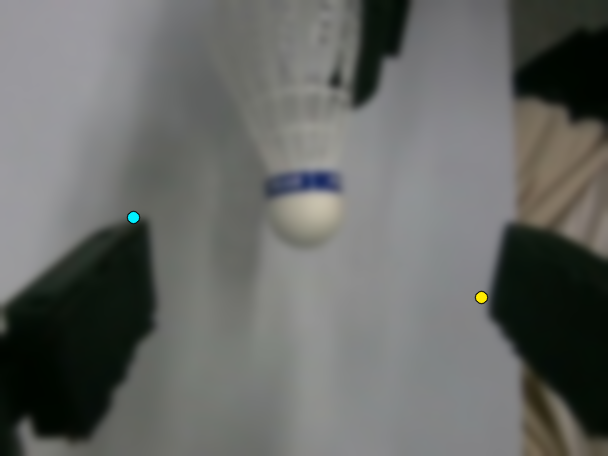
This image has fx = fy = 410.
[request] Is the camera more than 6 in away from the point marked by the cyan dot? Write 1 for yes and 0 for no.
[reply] 1
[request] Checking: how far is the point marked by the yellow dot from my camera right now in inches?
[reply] 8.9
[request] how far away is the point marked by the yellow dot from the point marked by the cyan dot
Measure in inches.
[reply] 7.6
